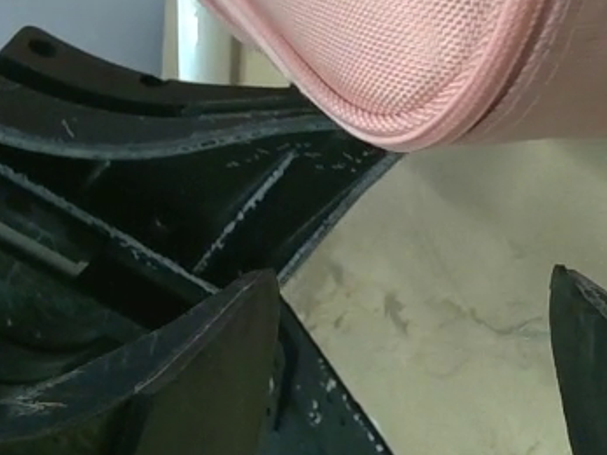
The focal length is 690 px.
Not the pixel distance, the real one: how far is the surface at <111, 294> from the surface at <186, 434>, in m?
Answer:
0.111 m.
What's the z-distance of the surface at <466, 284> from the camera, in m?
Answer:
0.275 m.
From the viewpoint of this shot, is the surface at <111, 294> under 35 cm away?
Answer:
Yes.
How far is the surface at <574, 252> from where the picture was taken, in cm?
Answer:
21.9 cm.
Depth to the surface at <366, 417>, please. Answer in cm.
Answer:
36.4 cm.
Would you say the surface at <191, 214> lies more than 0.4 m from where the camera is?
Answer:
No.
